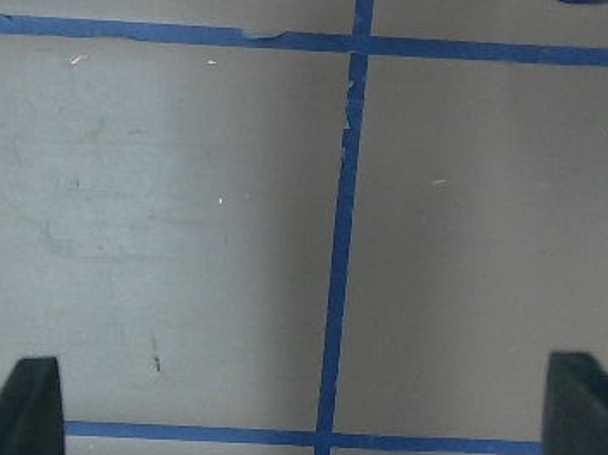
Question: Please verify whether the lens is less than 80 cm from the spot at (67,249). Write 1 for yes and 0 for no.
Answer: 1

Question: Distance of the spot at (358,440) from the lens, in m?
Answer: About 0.503 m.

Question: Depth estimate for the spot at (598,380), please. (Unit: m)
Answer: About 0.135 m.

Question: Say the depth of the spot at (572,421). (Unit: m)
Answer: About 0.138 m.

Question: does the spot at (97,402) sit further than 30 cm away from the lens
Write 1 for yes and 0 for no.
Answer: 1

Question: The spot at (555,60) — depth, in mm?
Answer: About 442 mm.

